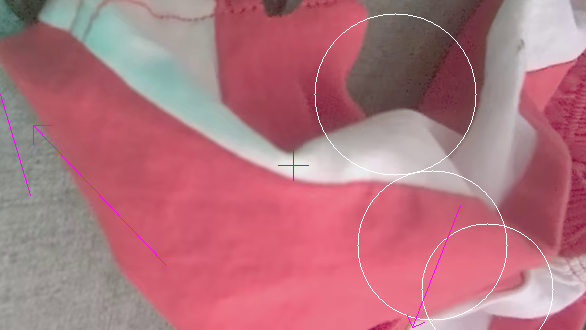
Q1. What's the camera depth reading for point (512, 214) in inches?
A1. 5.2 inches

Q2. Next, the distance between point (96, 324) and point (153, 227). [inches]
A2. 2.2 inches

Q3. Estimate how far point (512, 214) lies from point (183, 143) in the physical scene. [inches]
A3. 3.2 inches

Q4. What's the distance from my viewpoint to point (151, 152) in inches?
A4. 3.1 inches

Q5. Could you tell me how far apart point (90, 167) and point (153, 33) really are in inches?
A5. 1.0 inches

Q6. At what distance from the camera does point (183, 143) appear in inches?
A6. 3.1 inches

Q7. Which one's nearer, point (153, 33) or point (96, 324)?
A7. point (153, 33)

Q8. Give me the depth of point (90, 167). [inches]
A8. 3.2 inches

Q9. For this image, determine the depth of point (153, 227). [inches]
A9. 3.3 inches

